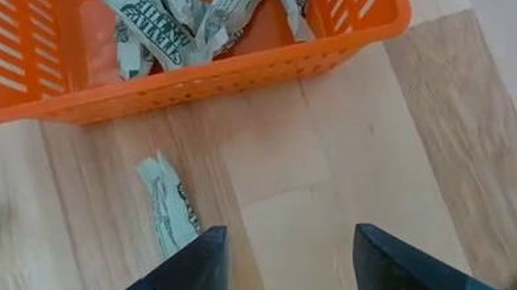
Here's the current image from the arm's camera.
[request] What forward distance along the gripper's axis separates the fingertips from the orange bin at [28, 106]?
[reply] 43 millimetres
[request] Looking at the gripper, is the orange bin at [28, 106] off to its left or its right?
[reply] Left
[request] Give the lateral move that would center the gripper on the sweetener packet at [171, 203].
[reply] 45 millimetres to the left
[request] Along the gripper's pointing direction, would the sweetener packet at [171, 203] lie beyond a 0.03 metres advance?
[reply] Yes
